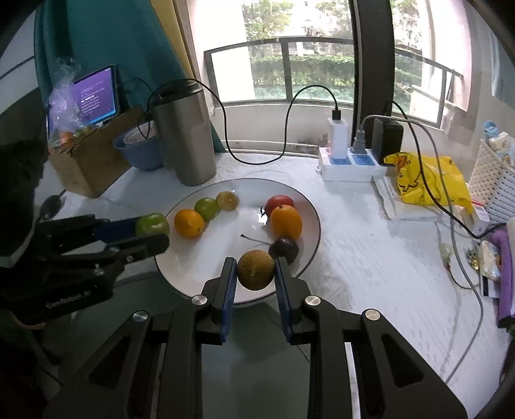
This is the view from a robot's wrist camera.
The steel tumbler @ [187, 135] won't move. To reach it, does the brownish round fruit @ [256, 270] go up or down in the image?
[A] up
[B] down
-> A
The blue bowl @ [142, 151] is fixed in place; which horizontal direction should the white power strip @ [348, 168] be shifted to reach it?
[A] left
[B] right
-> A
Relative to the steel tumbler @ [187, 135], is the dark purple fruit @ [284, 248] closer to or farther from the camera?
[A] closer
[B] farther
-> A
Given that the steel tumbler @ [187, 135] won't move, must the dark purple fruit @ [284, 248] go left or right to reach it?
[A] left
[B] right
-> A
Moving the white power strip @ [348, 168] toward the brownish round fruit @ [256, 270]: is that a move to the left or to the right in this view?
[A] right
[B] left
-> B
